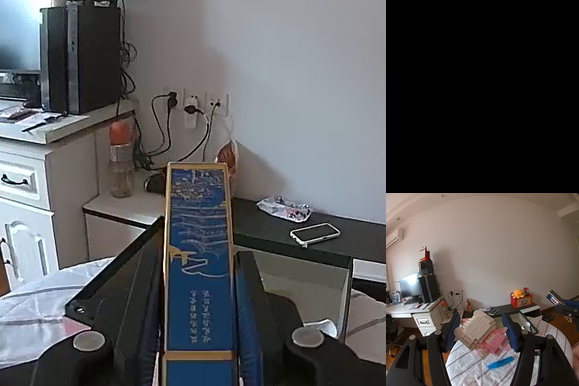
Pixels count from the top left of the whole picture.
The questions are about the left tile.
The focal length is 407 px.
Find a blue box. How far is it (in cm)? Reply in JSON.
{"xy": [199, 291], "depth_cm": 9.8}
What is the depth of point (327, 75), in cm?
127.9
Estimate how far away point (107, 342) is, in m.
0.073
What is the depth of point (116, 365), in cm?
7.0
